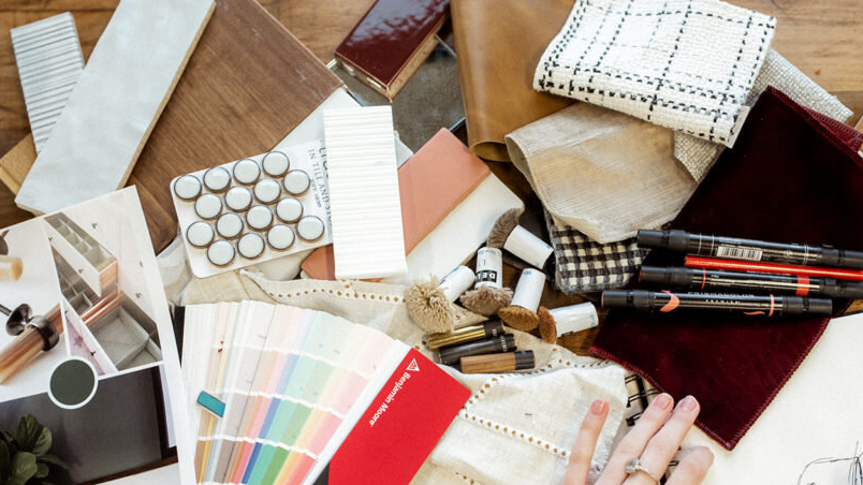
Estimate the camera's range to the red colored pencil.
0.617 m
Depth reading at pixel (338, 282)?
0.624 m
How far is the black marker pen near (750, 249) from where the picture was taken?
0.618 m
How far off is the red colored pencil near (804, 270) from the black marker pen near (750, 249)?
0.037 m
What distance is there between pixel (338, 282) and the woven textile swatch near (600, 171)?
0.189 m
